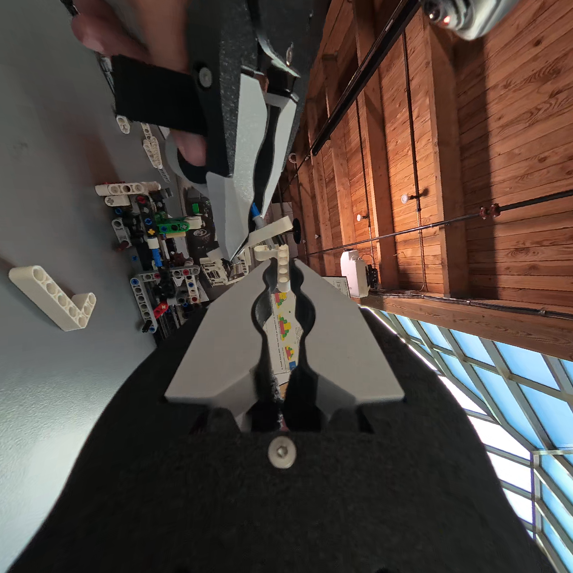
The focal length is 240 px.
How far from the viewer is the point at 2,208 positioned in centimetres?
9.8

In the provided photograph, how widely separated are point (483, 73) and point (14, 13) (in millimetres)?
3566

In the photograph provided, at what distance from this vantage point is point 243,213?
142 millimetres

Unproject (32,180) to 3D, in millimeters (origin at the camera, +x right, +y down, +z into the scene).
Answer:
(-123, -51, 116)

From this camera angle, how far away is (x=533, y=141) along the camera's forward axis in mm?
2039

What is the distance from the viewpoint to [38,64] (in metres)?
0.134

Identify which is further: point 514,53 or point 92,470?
point 514,53

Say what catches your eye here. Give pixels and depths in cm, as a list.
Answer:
- part-built model [155,248]: 19.1 cm
- white beam [283,263]: 14.5 cm

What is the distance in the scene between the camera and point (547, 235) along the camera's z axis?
6.756ft

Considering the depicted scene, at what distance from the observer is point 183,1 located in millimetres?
90

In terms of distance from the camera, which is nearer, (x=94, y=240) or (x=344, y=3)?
(x=94, y=240)

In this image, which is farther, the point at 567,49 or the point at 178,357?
the point at 567,49

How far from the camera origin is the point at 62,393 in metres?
0.114

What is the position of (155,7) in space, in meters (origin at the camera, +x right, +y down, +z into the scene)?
(-0.049, -0.104, 0.090)

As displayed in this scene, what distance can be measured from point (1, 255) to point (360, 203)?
5.225 metres

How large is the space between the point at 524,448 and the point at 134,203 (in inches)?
272.93

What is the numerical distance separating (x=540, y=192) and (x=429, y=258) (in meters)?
1.348

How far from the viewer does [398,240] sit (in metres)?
3.848
